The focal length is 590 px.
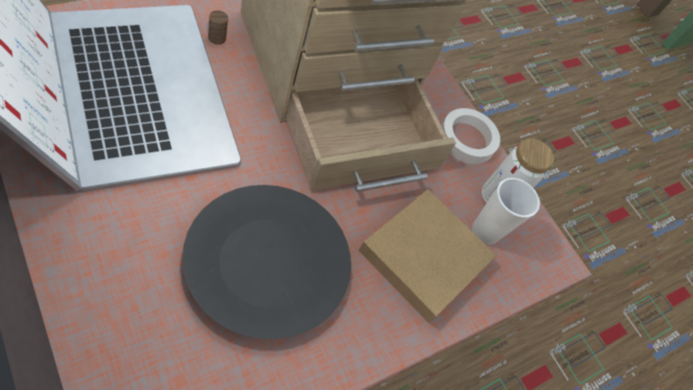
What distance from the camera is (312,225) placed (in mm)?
883

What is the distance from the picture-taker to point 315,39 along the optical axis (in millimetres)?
819

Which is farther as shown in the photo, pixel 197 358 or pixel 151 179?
pixel 151 179

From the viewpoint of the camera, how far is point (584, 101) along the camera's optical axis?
2.320m

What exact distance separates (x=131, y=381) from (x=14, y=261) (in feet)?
0.682

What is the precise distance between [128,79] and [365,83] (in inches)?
15.00

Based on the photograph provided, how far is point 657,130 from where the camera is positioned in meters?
2.340

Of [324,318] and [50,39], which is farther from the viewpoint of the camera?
[50,39]

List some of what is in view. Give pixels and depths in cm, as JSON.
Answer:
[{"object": "laptop", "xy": [112, 94], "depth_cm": 91.5}, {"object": "box", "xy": [427, 254], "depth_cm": 88.3}, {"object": "plate", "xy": [266, 261], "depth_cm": 84.2}, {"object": "cup", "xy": [500, 216], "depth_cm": 87.9}]

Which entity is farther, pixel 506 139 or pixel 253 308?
pixel 506 139

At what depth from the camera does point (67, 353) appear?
71.9 cm

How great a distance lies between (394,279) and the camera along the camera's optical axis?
0.864 meters

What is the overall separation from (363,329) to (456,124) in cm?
44.6

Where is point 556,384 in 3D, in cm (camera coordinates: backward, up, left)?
(-165.7, -53.5, -59.4)

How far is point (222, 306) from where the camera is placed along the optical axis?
0.782m

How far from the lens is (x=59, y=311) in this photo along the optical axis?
74.2cm

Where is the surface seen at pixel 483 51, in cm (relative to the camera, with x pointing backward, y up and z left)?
(-232.7, 57.0, -54.2)

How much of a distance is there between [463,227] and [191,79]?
0.505 m
